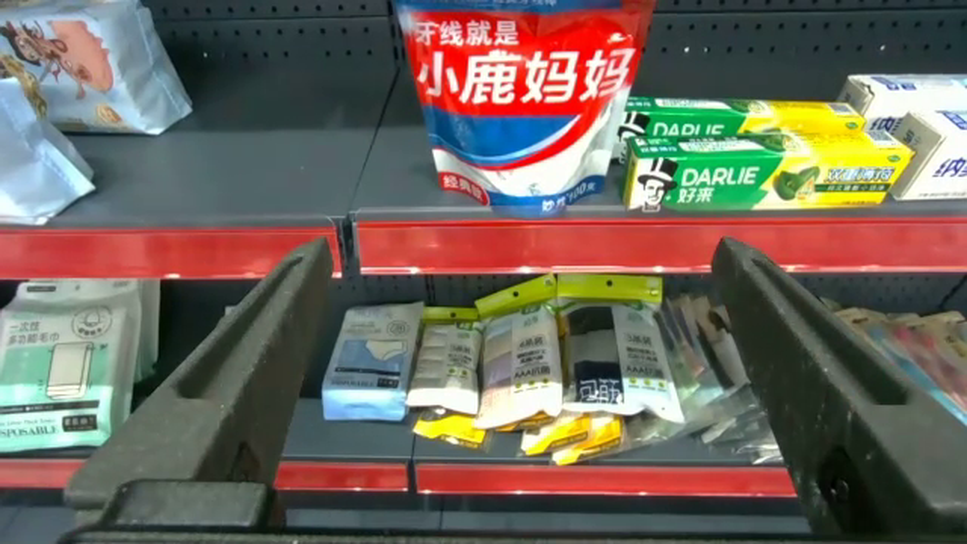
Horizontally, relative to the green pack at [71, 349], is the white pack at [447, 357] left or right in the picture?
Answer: right
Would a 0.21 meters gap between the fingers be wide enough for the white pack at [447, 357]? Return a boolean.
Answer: true
